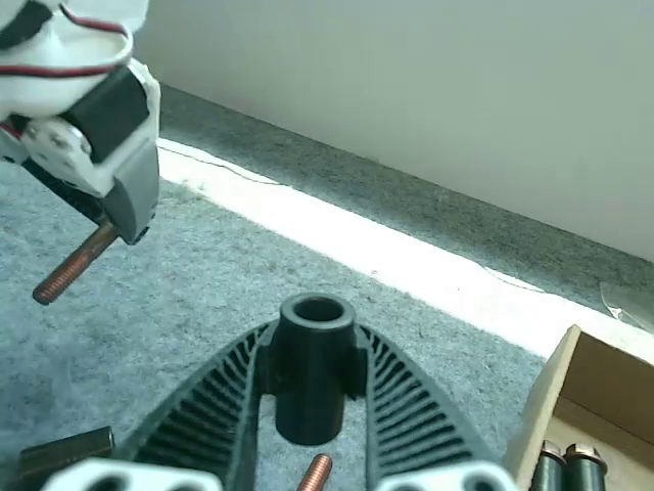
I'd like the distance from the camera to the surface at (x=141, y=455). It's roughly 0.076 m from the lens.
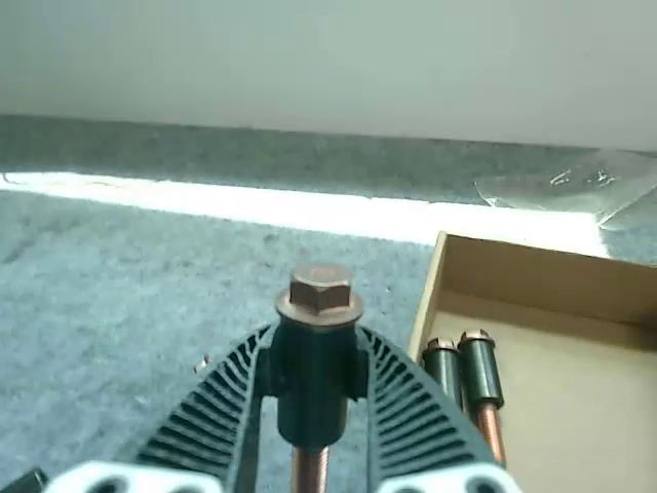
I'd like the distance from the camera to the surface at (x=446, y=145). It's roughly 0.461 m from the lens.
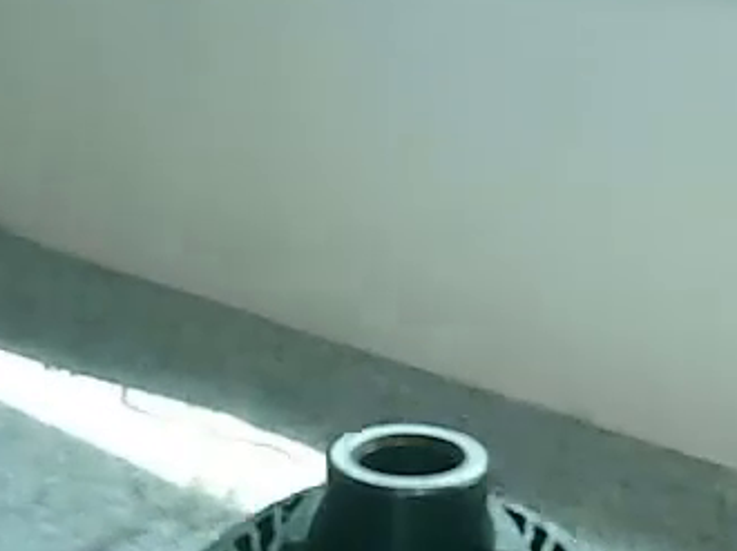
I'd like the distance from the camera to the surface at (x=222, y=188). It's roughly 0.615 m from the lens.
